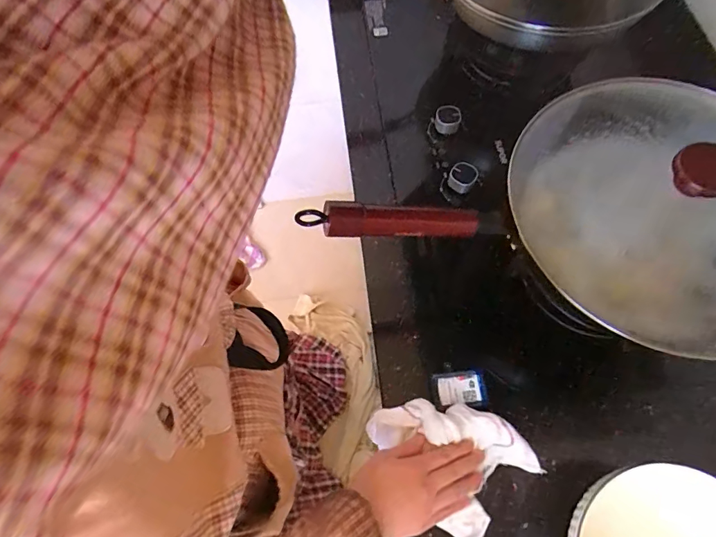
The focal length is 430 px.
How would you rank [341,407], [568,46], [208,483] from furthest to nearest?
[341,407]
[568,46]
[208,483]

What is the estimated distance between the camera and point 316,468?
1125 millimetres

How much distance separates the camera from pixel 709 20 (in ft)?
2.25

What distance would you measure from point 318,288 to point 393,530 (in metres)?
0.99

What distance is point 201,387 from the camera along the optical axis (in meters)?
0.28

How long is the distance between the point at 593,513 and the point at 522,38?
56.9 cm

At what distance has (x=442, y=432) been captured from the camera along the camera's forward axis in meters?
0.49

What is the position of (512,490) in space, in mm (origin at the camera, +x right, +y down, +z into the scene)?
(184, 264, 516)

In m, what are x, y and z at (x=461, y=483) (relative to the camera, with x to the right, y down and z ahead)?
(0.116, 0.242, 0.488)

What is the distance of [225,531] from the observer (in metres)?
0.26

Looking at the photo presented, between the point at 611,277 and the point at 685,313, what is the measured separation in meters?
0.08

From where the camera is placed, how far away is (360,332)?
132.1cm

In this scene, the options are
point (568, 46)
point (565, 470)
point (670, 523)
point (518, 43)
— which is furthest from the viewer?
point (568, 46)

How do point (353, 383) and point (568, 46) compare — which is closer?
point (568, 46)

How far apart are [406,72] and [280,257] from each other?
0.83 m

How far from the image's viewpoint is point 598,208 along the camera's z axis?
0.55 meters

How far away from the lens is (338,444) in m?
1.30

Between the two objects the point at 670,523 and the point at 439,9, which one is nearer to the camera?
the point at 670,523

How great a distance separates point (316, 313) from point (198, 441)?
1.08 metres

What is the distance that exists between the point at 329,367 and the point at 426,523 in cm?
80.4

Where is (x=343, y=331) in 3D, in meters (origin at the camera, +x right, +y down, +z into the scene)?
(-0.044, 0.192, 1.328)

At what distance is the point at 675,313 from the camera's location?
47.6cm

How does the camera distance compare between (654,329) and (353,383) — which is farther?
(353,383)
